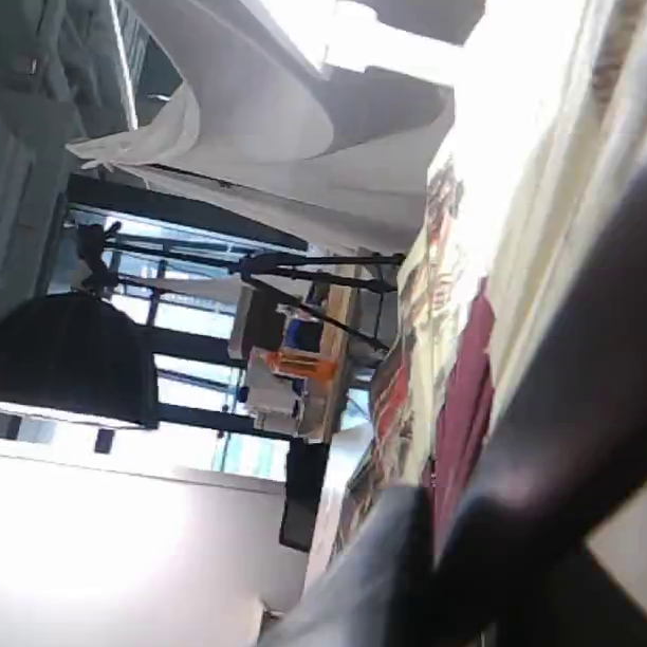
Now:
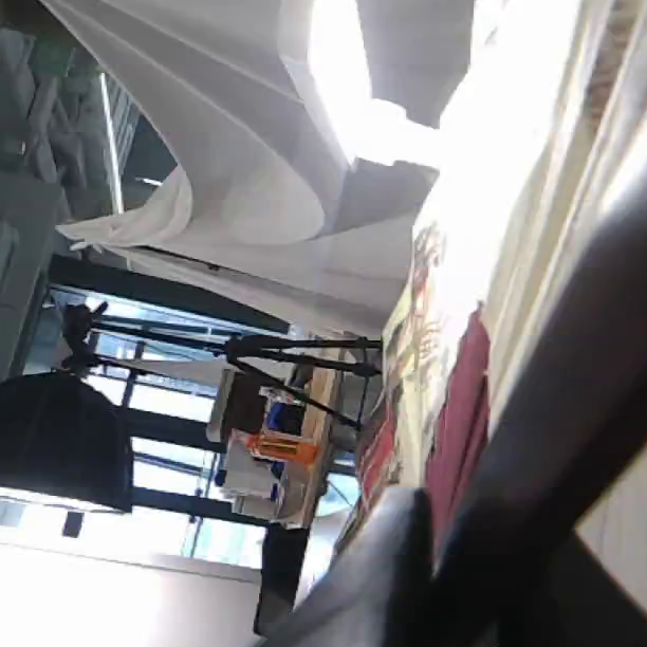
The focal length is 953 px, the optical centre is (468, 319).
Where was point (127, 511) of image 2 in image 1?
[153, 427]
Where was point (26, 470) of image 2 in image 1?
[52, 389]
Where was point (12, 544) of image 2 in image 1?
[42, 461]
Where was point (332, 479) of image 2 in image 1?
[351, 394]
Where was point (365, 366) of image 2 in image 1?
[380, 282]
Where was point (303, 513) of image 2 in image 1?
[324, 428]
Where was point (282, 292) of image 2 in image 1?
[295, 208]
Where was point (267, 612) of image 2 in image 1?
[292, 521]
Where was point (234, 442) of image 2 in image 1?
[254, 359]
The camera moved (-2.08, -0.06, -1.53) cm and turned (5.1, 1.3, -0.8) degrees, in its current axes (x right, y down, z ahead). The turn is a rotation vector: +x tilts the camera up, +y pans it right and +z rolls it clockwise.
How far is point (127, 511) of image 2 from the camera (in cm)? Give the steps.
Same point in image 1: (153, 427)
Lens distortion: small
Corrected for the turn = (153, 427) rotated by (-5.1, -1.3, 0.8) degrees = (122, 511)
Disparity in x = 122 - 127 = -5 px, too small to triangulate
Depth by eye ≈ 362.6 cm
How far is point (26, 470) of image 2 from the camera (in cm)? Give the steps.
Same point in image 1: (52, 389)
Lens distortion: small
Corrected for the turn = (52, 389) rotated by (-5.1, -1.3, 0.8) degrees = (20, 470)
Disparity in x = 20 - 26 = -6 px, too small to triangulate
Depth by eye ≈ 347.4 cm
